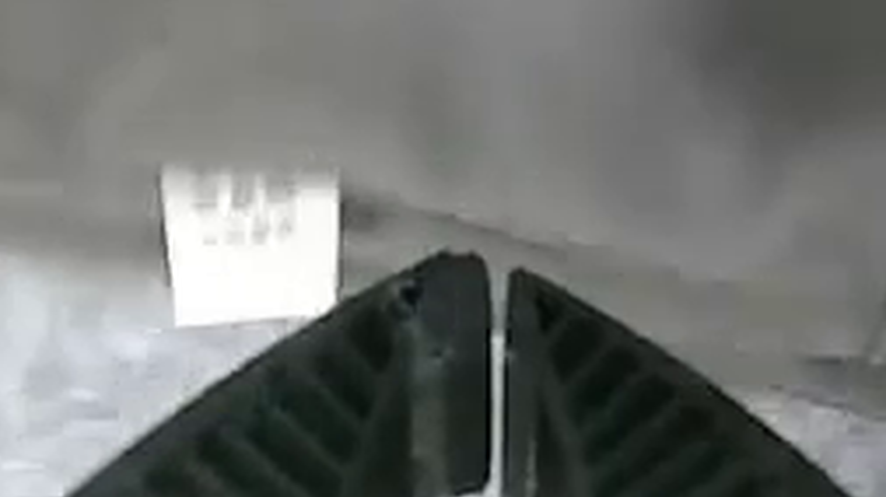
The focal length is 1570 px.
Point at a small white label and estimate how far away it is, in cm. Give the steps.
Location: (253, 239)
Edges: (166, 248), (337, 248)
Span in pixels = 337 - 166 = 171 px
Physical span ~ 1.8 cm
Distance = focal length * physical span / span in pixels = 1570 * 1.8 / 171 = 16.5 cm
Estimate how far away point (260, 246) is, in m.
0.17
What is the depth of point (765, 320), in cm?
16.8
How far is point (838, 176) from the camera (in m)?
0.16
